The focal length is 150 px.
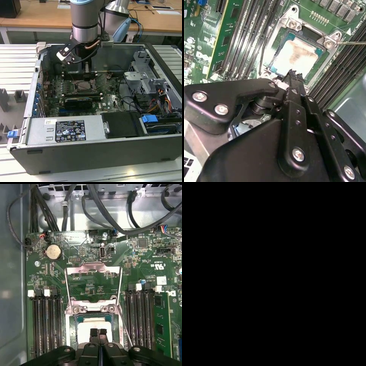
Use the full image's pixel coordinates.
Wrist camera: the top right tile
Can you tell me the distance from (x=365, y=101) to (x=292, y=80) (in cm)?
9.9

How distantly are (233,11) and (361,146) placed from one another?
0.501ft

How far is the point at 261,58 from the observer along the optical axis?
0.186m

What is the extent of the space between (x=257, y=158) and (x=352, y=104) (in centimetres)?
17.2

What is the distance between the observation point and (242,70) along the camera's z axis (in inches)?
7.76

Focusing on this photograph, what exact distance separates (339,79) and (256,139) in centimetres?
16.1

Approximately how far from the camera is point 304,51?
0.565ft

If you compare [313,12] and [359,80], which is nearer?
[313,12]

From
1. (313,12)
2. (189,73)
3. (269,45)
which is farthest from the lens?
(189,73)

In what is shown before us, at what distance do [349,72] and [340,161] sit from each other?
5.79 inches

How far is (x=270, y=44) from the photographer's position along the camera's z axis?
6.90 inches

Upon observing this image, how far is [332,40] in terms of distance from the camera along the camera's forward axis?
0.165 meters

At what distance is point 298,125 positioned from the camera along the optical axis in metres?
0.080

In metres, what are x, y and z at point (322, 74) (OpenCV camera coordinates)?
(0.062, -0.021, 0.194)

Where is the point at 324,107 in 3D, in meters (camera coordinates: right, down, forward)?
(0.074, 0.024, 0.220)

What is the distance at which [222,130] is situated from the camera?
0.227 feet

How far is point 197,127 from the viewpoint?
2.66 inches

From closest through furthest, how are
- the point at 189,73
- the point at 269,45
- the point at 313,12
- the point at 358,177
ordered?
the point at 358,177, the point at 313,12, the point at 269,45, the point at 189,73

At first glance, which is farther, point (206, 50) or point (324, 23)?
point (206, 50)

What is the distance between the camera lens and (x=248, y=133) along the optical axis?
7.0 centimetres

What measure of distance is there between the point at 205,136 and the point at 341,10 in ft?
0.531

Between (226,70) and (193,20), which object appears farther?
(226,70)

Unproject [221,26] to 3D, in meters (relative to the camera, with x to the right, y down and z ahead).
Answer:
(-0.048, -0.058, 0.138)
